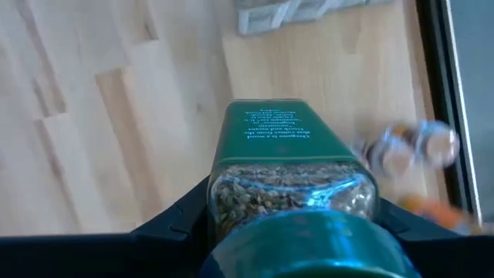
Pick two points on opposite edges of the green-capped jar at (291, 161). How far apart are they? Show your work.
Actual span ~ 4.0 cm
Edge pixels: (211, 174), (350, 152)
Apparent span = sqrt((350 - 211)**2 + (174 - 152)**2) = 141 px
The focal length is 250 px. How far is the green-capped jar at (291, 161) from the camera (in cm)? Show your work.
Depth = focal length * actual span / apparent span = 250 * 4.0 / 141 = 7.1 cm
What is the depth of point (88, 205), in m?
0.315
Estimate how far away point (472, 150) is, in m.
0.329
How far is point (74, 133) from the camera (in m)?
0.303
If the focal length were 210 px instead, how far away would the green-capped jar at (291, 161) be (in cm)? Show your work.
Depth = focal length * actual span / apparent span = 210 * 4.0 / 141 = 6.0 cm
